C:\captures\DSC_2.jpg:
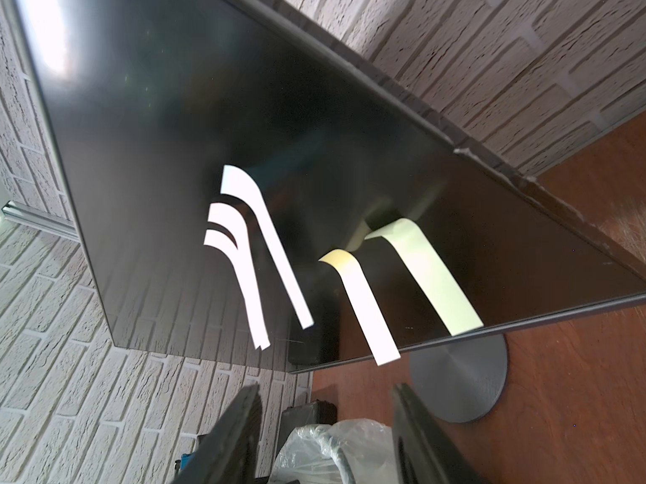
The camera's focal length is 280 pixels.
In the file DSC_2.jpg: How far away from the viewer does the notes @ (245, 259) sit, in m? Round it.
0.17
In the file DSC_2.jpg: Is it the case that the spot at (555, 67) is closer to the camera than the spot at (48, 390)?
yes
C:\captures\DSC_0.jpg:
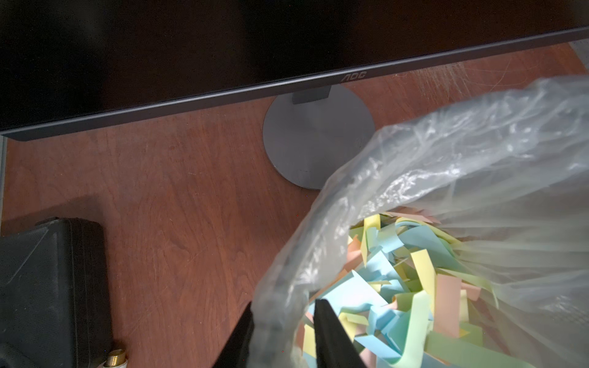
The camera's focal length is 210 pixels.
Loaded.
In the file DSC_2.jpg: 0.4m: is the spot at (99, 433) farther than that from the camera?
yes
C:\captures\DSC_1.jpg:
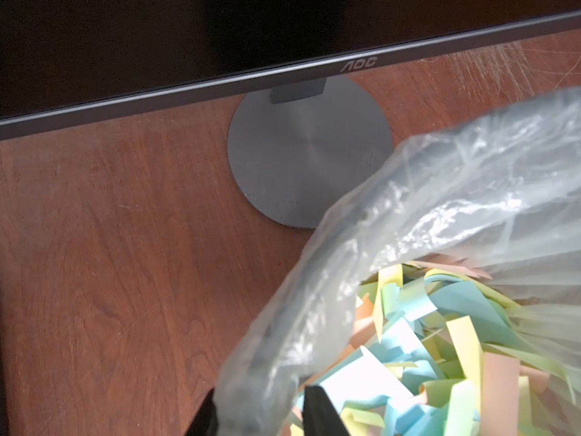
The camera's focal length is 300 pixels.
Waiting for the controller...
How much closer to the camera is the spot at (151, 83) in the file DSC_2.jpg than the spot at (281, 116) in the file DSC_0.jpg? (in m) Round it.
0.26
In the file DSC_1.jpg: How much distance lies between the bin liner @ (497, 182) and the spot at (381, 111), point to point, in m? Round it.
0.28
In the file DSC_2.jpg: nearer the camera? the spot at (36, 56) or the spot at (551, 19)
spot at (36, 56)
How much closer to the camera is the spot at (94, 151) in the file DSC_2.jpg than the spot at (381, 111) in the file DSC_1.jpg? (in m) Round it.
0.25
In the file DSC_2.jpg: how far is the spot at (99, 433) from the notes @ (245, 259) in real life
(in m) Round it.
0.83
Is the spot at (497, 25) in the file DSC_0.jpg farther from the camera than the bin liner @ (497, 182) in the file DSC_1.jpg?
yes
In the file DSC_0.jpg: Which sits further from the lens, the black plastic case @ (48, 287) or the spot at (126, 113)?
black plastic case @ (48, 287)
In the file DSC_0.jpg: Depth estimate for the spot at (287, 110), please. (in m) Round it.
0.36
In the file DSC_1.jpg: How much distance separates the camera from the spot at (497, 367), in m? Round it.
0.19
